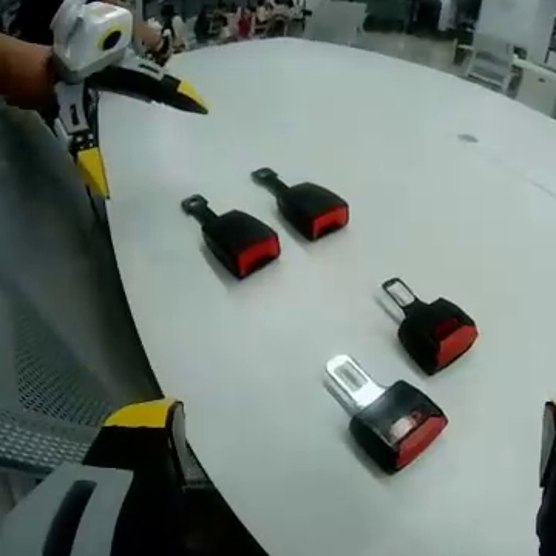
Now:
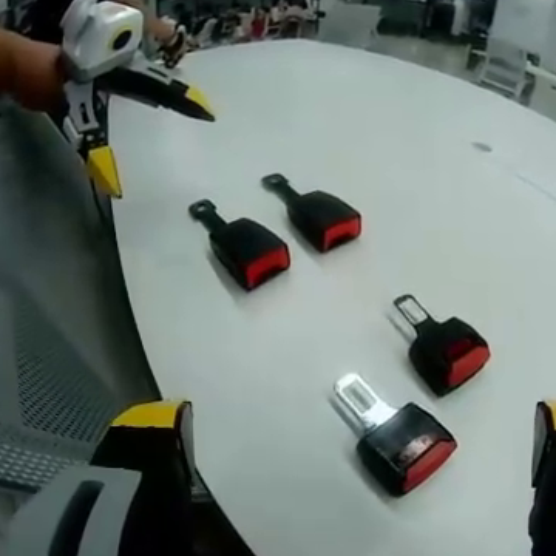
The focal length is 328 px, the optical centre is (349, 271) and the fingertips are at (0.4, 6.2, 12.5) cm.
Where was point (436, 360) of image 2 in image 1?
[424, 339]
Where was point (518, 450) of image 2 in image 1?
[509, 426]
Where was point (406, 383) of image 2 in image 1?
[396, 363]
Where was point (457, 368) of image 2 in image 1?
[445, 346]
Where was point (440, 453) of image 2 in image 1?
[432, 428]
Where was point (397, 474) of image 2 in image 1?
[390, 451]
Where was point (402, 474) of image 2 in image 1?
[394, 451]
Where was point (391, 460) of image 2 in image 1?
[384, 436]
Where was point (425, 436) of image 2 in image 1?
[416, 412]
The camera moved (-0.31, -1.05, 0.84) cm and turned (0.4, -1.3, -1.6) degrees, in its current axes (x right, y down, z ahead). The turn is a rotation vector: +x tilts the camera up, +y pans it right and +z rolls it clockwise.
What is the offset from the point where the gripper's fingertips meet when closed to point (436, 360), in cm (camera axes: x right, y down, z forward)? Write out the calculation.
Match in image 1: (424, 339)
Lens distortion: too large to triangulate
Estimated depth: about 22.8 cm
Right of the camera: about 6.3 cm
Down from the camera: about 6.5 cm
Offset = (right, down, depth) - fingertips = (6.3, 6.5, 22.8) - (0.4, 6.2, 12.5) = (5.9, 0.3, 10.3) cm
Between the fingers? no
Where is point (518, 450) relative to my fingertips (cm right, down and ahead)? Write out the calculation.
Match in image 1: (509, 426)
Lens distortion: too large to triangulate
Estimated depth: about 20.3 cm
Right of the camera: about 13.1 cm
Down from the camera: about 13.9 cm
Offset = (right, down, depth) - fingertips = (13.1, 13.9, 20.3) - (0.4, 6.2, 12.5) = (12.7, 7.7, 7.8) cm
Between the fingers? no
